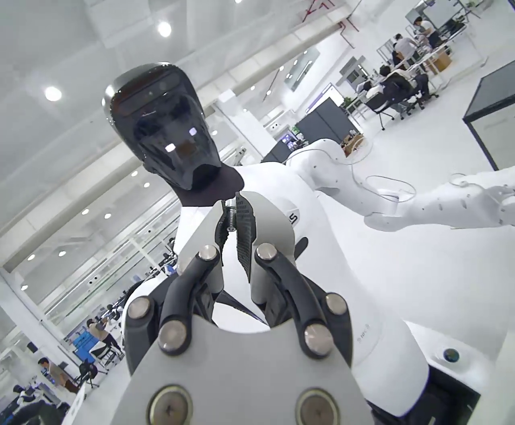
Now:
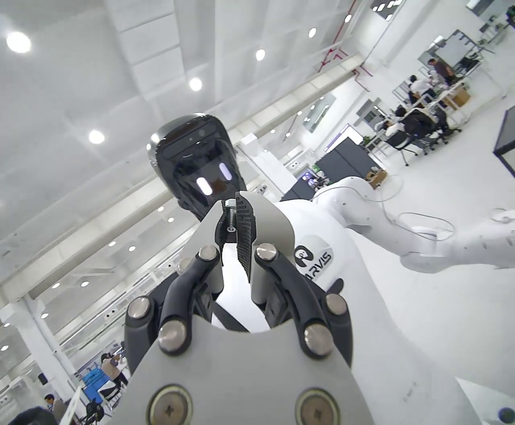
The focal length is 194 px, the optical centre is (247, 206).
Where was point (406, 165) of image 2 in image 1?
[382, 129]
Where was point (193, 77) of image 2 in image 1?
[161, 21]
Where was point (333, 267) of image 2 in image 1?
[299, 227]
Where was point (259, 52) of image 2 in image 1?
out of view
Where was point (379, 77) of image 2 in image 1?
[365, 33]
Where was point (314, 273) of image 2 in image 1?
hidden
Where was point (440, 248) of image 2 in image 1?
[400, 209]
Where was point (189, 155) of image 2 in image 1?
[152, 112]
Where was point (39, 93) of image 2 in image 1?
out of view
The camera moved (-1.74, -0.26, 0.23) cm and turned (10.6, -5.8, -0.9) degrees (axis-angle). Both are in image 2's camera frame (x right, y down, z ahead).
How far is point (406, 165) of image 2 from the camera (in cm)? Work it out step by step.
In image 1: (382, 129)
Lens distortion: too large to triangulate
Estimated depth ≈ 406.8 cm
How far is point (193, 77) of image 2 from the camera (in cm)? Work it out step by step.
In image 1: (161, 21)
Lens distortion: too large to triangulate
Estimated depth ≈ 333.2 cm
